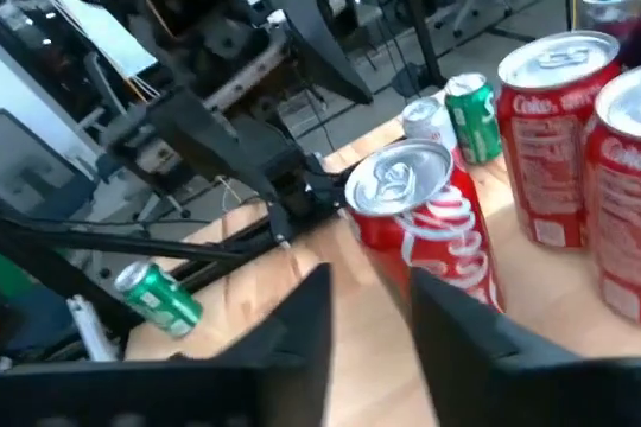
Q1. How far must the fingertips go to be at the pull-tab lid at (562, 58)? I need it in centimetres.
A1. That's about 16.7 cm.

